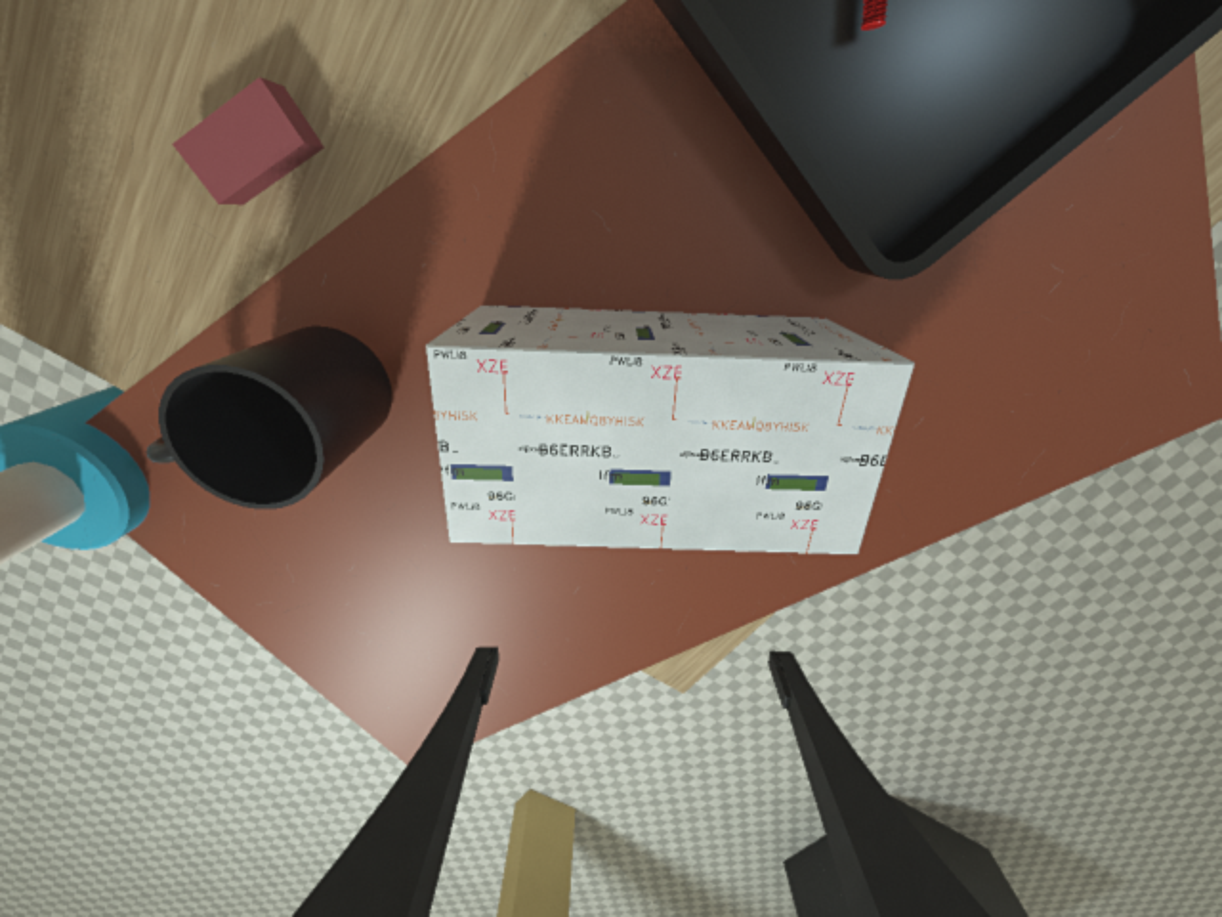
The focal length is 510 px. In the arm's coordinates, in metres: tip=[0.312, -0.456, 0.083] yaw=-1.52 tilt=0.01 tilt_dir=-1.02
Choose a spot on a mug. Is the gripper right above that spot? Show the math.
Mug: at (262, 428)
Going straight down, the gripper lands at: (625, 490)
Offset right in the picture: about -0.204 m
Offset up in the picture: about 0.000 m
Picture right, in the arm's axes = (cos(yaw), sin(yaw)) = (cos(-1.52), sin(-1.52)) = (0.051, -0.999)
Picture up, in the arm's axes = (-sin(yaw), cos(yaw)) = (0.999, 0.051)
Move = offset right * picture right + offset up * picture up = -0.204 * (0.051, -0.999) + 0.000 * (0.999, 0.051) = (-0.010, 0.204) m
New position = tip + move = (0.312, -0.456) + (-0.010, 0.204) = (0.302, -0.252) m
Distance to move = sqrt((-0.010)^2 + 0.204^2) = 0.204 m
Lined up (within 0.02 m)? 0.204 >= 0.02, so no
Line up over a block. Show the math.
Block: at (249, 144)
Going straight down, the gripper lands at: (625, 490)
Offset right in the picture: about -0.176 m
Offset up in the picture: about 0.140 m
Picture right, in the arm's axes = (cos(yaw), sin(yaw)) = (cos(-1.52), sin(-1.52)) = (0.051, -0.999)
Picture up, in the arm's axes = (-sin(yaw), cos(yaw)) = (0.999, 0.051)
Move = offset right * picture right + offset up * picture up = -0.176 * (0.051, -0.999) + 0.140 * (0.999, 0.051) = (0.131, 0.183) m
New position = tip + move = (0.312, -0.456) + (0.131, 0.183) = (0.443, -0.273) m
Distance to move = sqrt(0.131^2 + 0.183^2) = 0.225 m
Lined up already (within 0.02 m)? 0.225 >= 0.02, so no
